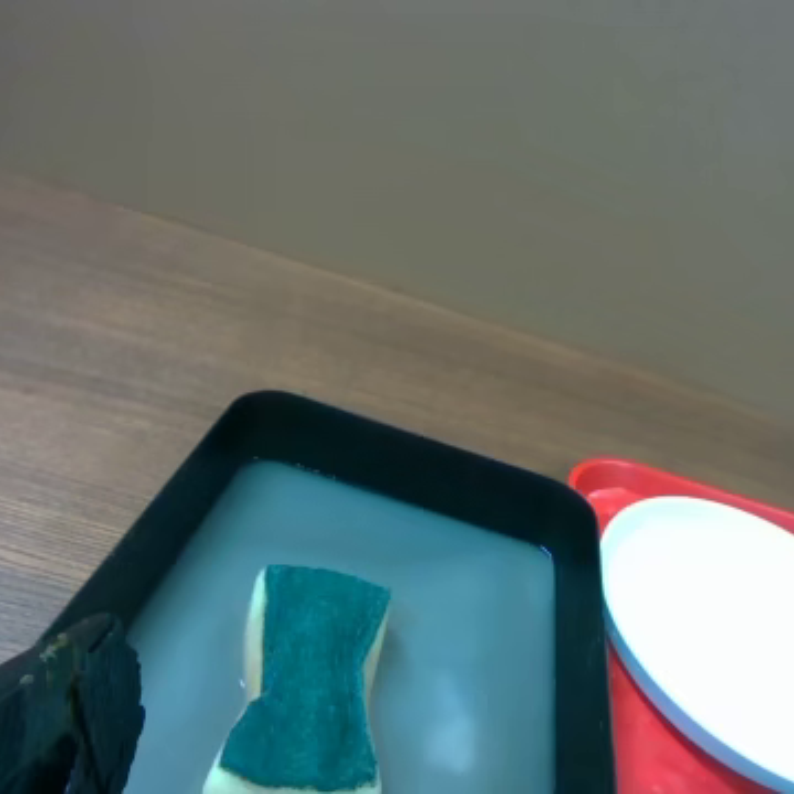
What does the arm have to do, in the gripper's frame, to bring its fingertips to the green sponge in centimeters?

6.0 left; 12.3 down; 8.0 forward

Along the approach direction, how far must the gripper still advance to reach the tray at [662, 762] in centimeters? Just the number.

12.8

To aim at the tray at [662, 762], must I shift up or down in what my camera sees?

down

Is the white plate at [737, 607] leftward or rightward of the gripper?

right

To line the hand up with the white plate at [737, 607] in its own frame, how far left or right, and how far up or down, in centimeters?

13.5 right; 20.6 down

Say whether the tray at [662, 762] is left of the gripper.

no

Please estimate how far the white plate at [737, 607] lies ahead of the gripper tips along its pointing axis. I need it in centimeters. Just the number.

23.4

